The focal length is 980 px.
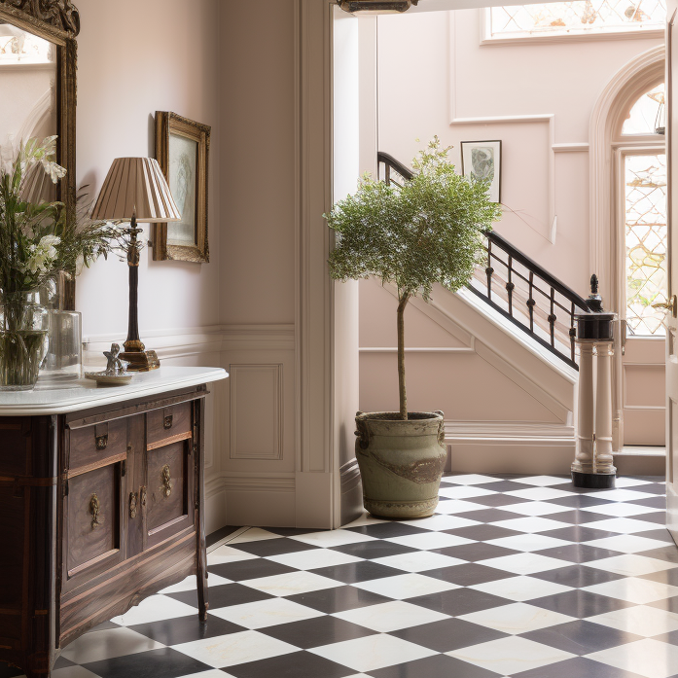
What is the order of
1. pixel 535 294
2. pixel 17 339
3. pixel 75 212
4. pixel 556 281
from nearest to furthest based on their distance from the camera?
pixel 17 339 < pixel 75 212 < pixel 556 281 < pixel 535 294

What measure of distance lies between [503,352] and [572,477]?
1027 mm

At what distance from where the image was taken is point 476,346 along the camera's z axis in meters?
7.48

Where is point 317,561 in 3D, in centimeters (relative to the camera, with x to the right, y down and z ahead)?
(-11, 109, 492)

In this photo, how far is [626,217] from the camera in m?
9.76

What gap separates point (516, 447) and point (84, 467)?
4.89 meters

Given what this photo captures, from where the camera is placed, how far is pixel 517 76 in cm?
979

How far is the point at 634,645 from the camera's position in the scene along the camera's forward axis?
12.3 feet

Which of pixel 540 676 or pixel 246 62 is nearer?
pixel 540 676

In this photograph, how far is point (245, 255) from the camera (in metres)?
5.69

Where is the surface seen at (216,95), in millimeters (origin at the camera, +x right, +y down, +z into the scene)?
(-715, -1420, 5646)

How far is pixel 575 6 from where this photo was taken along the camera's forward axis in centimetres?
961

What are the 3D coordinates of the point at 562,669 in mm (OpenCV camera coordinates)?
(760, 1126, 3489)

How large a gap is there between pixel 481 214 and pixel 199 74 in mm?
1789

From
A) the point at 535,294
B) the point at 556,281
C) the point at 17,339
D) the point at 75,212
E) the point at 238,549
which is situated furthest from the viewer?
the point at 535,294

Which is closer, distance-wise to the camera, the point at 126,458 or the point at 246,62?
the point at 126,458

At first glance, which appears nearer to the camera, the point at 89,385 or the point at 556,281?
the point at 89,385

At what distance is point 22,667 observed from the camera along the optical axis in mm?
2791

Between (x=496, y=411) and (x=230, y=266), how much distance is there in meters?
2.71

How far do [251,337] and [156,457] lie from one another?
216 centimetres

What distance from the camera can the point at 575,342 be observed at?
8.64 m

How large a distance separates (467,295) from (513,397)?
0.84 m

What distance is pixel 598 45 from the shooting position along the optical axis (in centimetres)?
960
